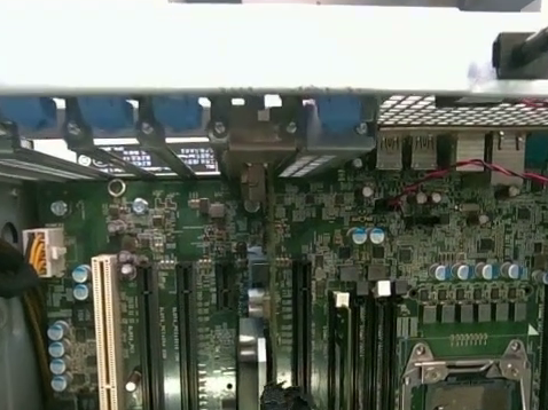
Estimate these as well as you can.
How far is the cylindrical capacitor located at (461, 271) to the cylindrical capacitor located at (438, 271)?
The distance is about 1.3 cm.
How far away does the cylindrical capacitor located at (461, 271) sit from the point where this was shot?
Its depth is about 24.1 cm.
